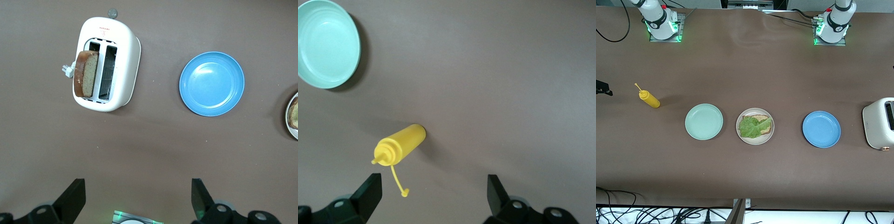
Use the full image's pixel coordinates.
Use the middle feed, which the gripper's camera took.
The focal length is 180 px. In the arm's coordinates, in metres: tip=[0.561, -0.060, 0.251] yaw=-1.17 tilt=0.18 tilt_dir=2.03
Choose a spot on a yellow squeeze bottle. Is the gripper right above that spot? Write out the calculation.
Yellow squeeze bottle: at (401, 144)
Where the gripper would land: (462, 124)
Gap right in the picture ~ -0.092 m
Gap up in the picture ~ -0.011 m
Picture right, in the arm's axes = (cos(yaw), sin(yaw)) = (cos(-1.17), sin(-1.17)) = (0.390, -0.921)
Picture up, in the arm's axes = (-sin(yaw), cos(yaw)) = (0.921, 0.390)
Move = gap right * picture right + gap up * picture up = -0.092 * (0.390, -0.921) + (-0.011) * (0.921, 0.390) = (-0.046, 0.080) m
Target = tip + move = (0.561, -0.060) + (-0.046, 0.080) = (0.515, 0.020) m
Distance to move = sqrt((-0.046)**2 + 0.080**2) = 0.092 m
Lined up (within 0.02 m)? 0.092 >= 0.02, so no
